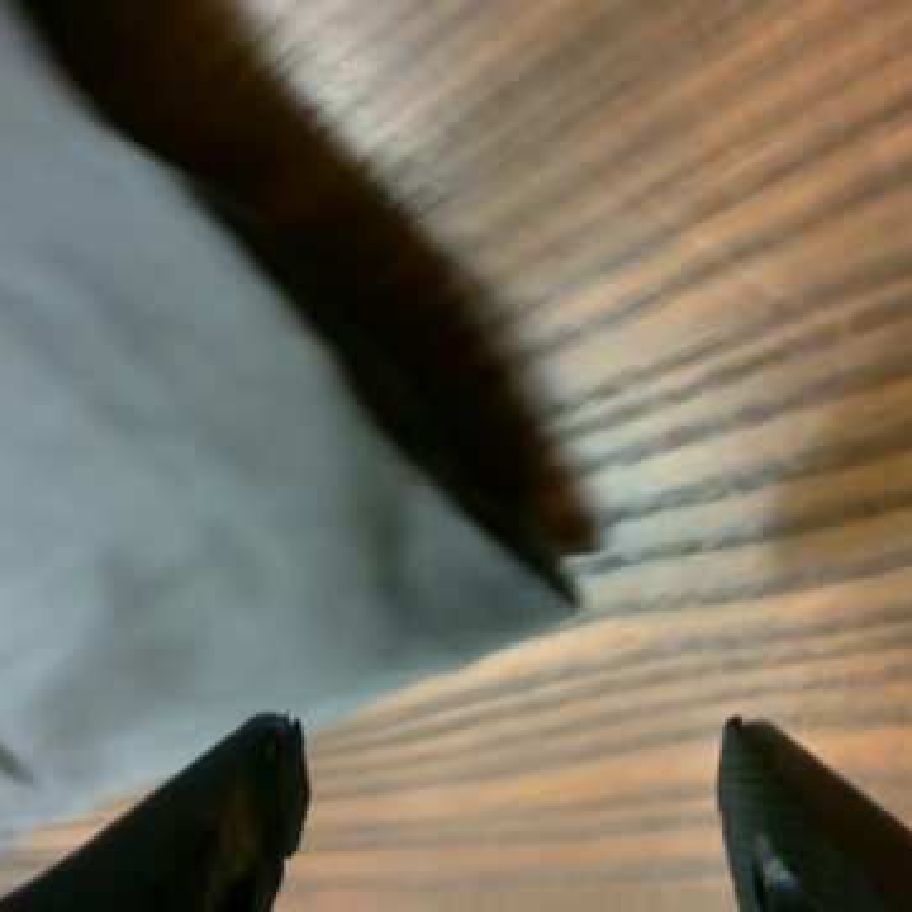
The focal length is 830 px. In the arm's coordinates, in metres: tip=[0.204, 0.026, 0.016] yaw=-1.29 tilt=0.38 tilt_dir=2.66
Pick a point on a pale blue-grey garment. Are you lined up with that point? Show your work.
Pale blue-grey garment: at (82, 543)
Spot straight below the gripper: (553, 613)
Error right in the image ≈ -0.081 m
Error up in the image ≈ -0.012 m (measured in the arm's xy plane; from this camera angle, the point appears above the landing spot)
Image right, in the arm's axes = (cos(yaw), sin(yaw)) = (cos(-1.29), sin(-1.29)) = (0.277, -0.961)
Image up, in the arm's axes = (-sin(yaw), cos(yaw)) = (0.961, 0.277)
Move = error right · image right + error up · image up = -0.081 · (0.277, -0.961) + (-0.012) · (0.961, 0.277) = (-0.034, 0.075) m
Target = tip + move = (0.204, 0.026) + (-0.034, 0.075) = (0.170, 0.101) m
Distance to move = √((-0.034)² + 0.075²) = 0.082 m
Lined up (within 0.02 m)? 0.082 ≥ 0.02, so no
